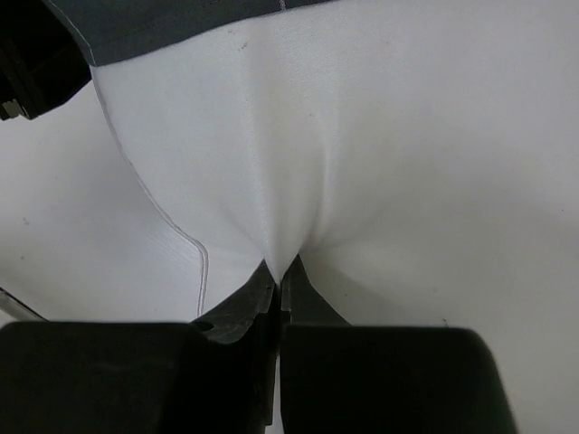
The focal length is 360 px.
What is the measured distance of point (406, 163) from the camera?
294 mm

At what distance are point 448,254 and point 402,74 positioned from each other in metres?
0.157

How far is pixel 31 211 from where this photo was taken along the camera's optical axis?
1.191 feet

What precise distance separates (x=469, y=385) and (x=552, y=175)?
1.092ft

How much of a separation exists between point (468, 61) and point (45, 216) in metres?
0.423

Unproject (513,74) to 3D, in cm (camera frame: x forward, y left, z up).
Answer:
(28.5, -17.5, 11.3)

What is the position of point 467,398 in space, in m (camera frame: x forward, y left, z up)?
(0.029, -0.014, -0.015)

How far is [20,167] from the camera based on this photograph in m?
0.358

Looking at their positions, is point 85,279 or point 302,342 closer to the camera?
point 302,342

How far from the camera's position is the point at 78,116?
0.342 metres

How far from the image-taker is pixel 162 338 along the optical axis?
0.033m

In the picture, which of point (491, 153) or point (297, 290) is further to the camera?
point (491, 153)

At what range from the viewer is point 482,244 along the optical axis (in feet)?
1.007

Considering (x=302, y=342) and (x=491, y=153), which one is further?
(x=491, y=153)

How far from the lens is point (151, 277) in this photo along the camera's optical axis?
35.4 centimetres

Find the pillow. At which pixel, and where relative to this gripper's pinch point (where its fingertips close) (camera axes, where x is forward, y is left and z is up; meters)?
(362, 163), offset (0.130, -0.057, 0.059)

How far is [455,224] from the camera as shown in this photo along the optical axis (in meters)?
0.306

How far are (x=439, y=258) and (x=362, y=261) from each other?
68mm
